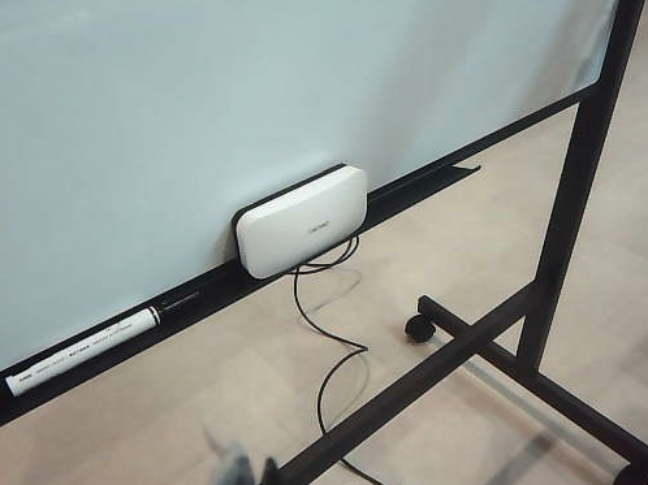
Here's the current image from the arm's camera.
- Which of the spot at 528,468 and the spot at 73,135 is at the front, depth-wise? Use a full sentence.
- In the comparison between the spot at 528,468 and the spot at 73,135, the closer to the camera is the spot at 73,135.
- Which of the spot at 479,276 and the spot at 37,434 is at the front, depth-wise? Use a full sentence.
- In the comparison between the spot at 479,276 and the spot at 37,434, the closer to the camera is the spot at 37,434.
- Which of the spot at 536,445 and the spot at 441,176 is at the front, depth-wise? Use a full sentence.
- In the comparison between the spot at 536,445 and the spot at 441,176, the closer to the camera is the spot at 441,176.
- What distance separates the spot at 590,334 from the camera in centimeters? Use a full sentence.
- The camera's distance to the spot at 590,334 comes out to 131.3 cm.
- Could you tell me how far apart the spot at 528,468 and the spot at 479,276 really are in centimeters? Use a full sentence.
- In the real scene, the spot at 528,468 and the spot at 479,276 are separated by 54.0 cm, point to point.
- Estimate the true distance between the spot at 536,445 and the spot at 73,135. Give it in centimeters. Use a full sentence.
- The spot at 536,445 and the spot at 73,135 sit about 102.2 cm from each other.
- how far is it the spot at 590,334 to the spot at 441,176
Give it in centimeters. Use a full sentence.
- The vector from the spot at 590,334 to the spot at 441,176 has a length of 88.5 cm.
